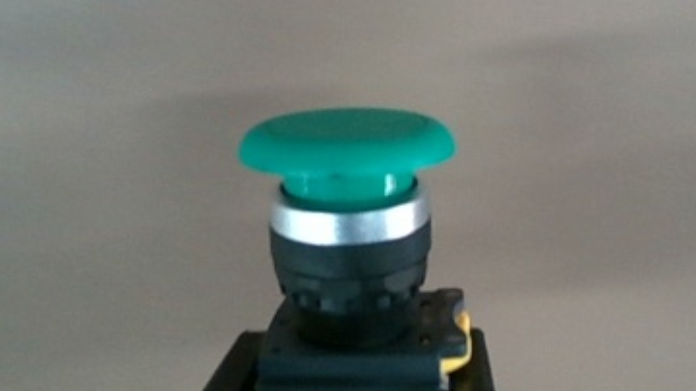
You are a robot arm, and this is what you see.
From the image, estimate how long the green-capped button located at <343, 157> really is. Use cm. 4 cm end to end.
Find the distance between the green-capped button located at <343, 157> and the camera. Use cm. Depth: 13 cm.
